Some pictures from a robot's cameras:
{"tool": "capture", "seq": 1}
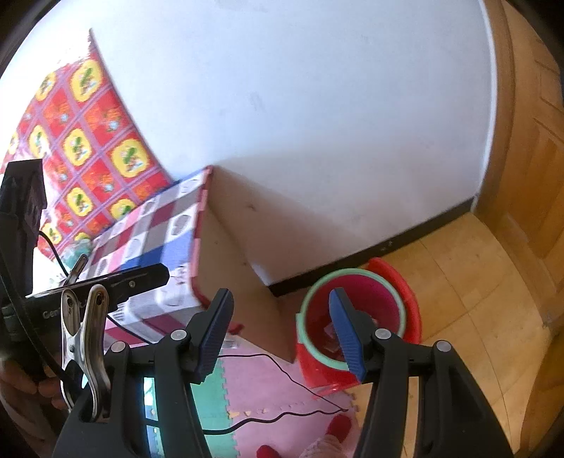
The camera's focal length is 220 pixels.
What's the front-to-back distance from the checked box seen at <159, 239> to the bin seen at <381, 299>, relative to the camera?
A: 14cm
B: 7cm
A
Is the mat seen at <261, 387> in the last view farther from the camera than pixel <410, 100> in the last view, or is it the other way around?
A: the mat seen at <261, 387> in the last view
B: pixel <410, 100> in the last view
A
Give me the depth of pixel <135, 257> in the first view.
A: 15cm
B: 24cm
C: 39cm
C
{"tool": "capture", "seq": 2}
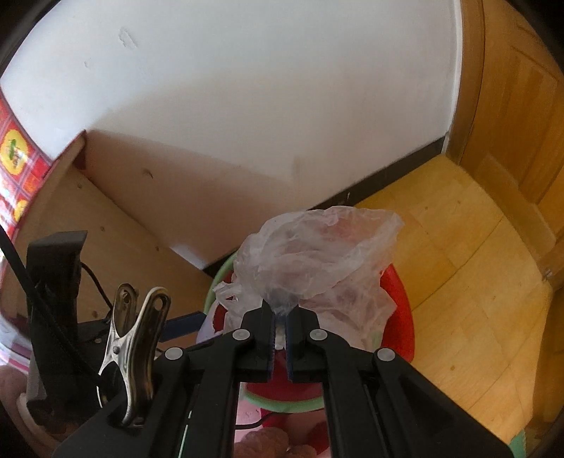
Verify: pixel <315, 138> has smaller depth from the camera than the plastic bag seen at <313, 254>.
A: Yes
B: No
B
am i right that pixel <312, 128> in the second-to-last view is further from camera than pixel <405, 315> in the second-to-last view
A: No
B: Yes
B
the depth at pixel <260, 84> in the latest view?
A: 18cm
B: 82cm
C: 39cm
C
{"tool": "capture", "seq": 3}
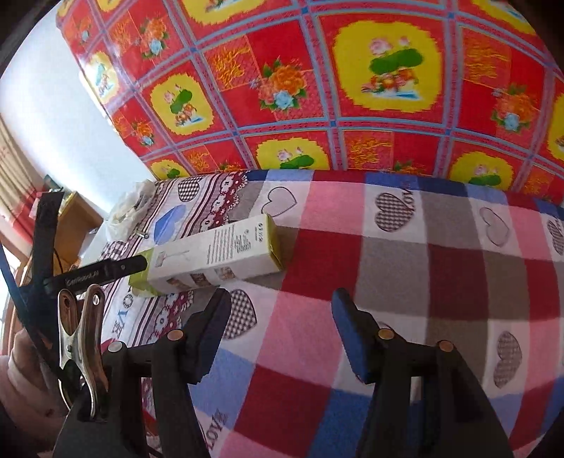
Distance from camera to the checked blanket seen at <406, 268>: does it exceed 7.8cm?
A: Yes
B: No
A
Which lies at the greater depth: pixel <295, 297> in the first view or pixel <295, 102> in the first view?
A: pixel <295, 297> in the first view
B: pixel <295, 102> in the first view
A
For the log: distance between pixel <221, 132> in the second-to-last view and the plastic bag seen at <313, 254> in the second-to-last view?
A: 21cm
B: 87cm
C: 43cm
C
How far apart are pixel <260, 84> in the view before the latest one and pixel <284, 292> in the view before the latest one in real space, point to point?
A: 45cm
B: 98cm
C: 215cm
A
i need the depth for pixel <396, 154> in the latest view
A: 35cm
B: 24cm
B
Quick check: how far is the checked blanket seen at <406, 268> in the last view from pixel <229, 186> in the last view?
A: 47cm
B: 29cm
B
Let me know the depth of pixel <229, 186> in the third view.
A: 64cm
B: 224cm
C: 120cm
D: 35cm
D
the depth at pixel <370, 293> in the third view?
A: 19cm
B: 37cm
A
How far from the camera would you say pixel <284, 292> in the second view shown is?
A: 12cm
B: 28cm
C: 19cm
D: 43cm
A
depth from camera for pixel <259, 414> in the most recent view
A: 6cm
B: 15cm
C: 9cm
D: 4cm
B
